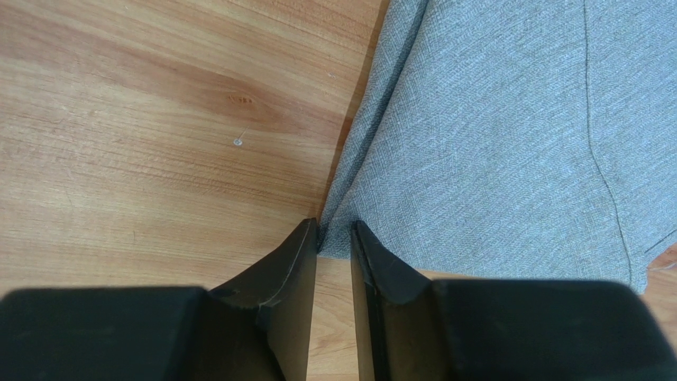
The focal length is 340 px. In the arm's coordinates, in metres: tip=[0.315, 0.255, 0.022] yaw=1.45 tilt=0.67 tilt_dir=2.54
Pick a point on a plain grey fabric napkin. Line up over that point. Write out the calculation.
Plain grey fabric napkin: at (506, 178)
Going straight down, the gripper lands at: (332, 228)
Offset right in the picture: about 0.095 m
Offset up in the picture: about 0.014 m
Picture right, in the arm's axes = (cos(yaw), sin(yaw)) = (cos(1.45), sin(1.45)) = (0.121, 0.993)
Picture up, in the arm's axes = (-sin(yaw), cos(yaw)) = (-0.993, 0.121)
Move = offset right * picture right + offset up * picture up = 0.095 * (0.121, 0.993) + 0.014 * (-0.993, 0.121) = (-0.002, 0.096) m
Target = tip + move = (0.315, 0.255) + (-0.002, 0.096) = (0.313, 0.351) m
Length of the move = sqrt((-0.002)^2 + 0.096^2) = 0.096 m
Already lined up (within 0.02 m)? 0.096 >= 0.02, so no
